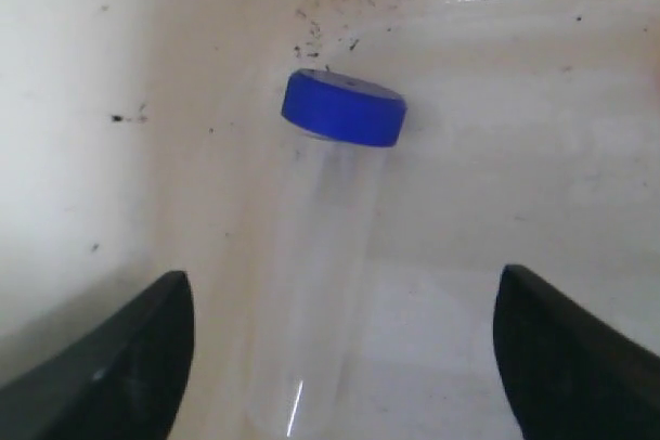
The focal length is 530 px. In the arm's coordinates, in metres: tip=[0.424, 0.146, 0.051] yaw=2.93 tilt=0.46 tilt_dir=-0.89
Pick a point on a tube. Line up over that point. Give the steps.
Tube: pixel (325, 285)
Spot straight below the gripper: (402, 251)
Offset right in the image: about -0.025 m
Offset up in the image: about -0.013 m
Image right, in the arm's axes = (cos(yaw), sin(yaw)) = (cos(2.93), sin(2.93)) = (-0.978, 0.210)
Image up, in the arm's axes = (-sin(yaw), cos(yaw)) = (-0.210, -0.978)
Move = offset right * image right + offset up * image up = -0.025 * (-0.978, 0.210) + (-0.013) * (-0.210, -0.978) = (0.027, 0.007) m
Target = tip + move = (0.424, 0.146) + (0.027, 0.007) = (0.451, 0.153) m
Length of the move = sqrt(0.027^2 + 0.007^2) = 0.028 m
Lined up already (within 0.02 m)? 0.028 >= 0.02, so no
